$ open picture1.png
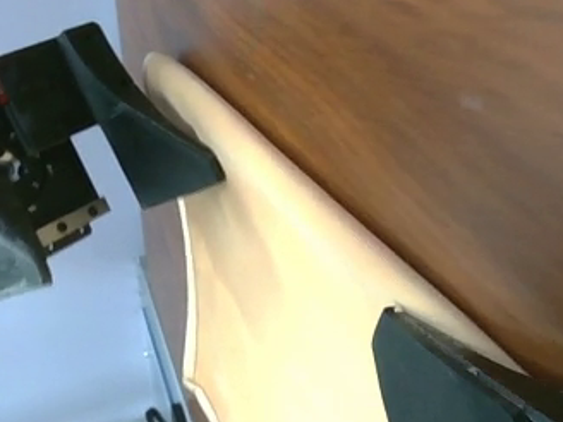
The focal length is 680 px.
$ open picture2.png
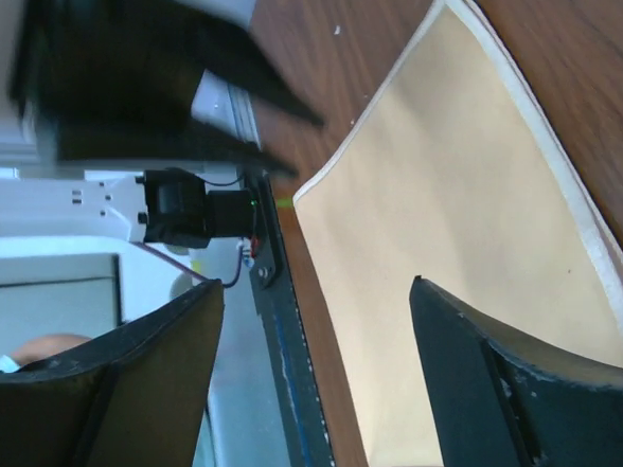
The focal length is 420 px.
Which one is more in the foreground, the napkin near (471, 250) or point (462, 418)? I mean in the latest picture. Point (462, 418).
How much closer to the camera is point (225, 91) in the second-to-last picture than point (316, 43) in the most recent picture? 13.2 cm.
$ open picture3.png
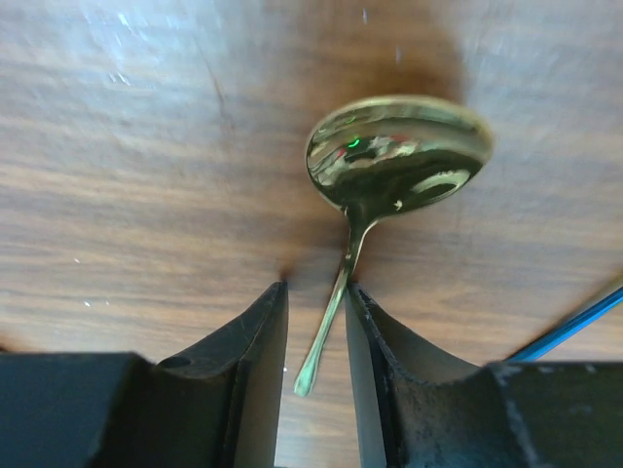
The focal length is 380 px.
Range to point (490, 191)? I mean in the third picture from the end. 12.1 cm.
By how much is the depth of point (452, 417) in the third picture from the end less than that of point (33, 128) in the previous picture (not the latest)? 5.4 cm.
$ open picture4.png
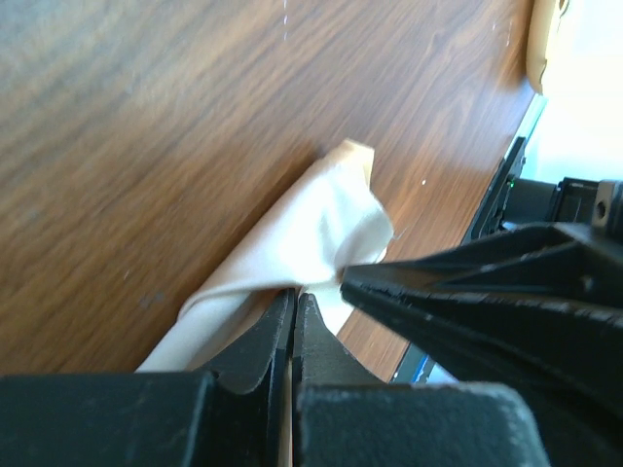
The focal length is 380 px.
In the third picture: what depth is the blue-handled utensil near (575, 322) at 14.6 cm.
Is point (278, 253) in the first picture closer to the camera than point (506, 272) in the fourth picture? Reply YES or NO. NO.
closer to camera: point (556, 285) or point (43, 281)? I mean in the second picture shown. Point (556, 285).
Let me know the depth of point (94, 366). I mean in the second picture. 7.0 cm.
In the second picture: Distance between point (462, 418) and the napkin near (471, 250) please 15.3 cm.
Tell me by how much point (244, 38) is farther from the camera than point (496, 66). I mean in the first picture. 12.2 cm.
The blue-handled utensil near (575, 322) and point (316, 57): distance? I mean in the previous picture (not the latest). 13.8 cm.
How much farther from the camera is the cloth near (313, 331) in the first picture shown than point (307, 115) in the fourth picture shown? 5.9 cm.
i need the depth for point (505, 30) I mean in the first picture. 10.9 cm.
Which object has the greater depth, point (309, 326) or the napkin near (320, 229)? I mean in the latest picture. The napkin near (320, 229).
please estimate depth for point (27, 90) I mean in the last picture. 8.2 cm.
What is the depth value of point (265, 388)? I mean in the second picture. 55.9 cm.
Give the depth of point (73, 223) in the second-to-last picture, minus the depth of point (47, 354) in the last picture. 3.7 cm.
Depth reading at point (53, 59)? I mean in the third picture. 9.1 cm.
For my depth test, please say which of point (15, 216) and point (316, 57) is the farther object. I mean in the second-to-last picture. Point (15, 216).
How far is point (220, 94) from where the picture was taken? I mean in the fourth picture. 12.3 cm.
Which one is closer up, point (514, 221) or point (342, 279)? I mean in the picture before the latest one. Point (514, 221).
